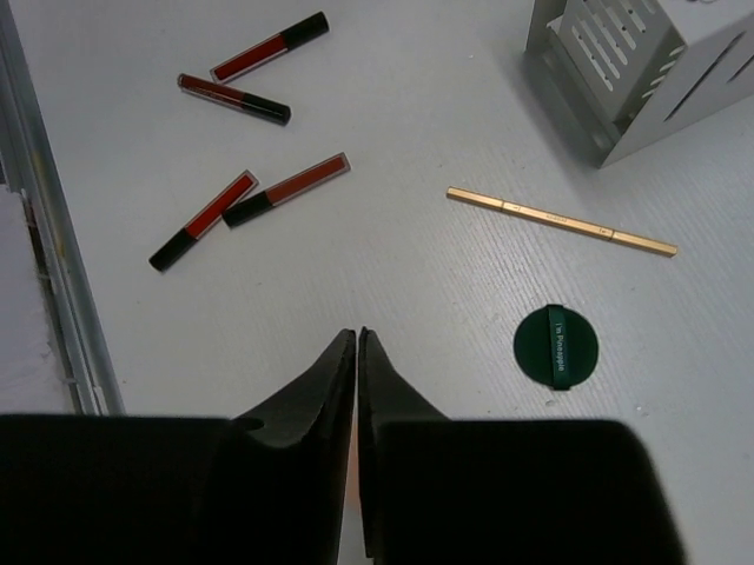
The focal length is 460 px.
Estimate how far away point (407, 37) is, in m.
0.359
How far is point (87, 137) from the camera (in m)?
0.399
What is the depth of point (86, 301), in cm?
37.2
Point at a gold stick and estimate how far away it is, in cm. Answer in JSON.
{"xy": [548, 218], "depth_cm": 31.1}
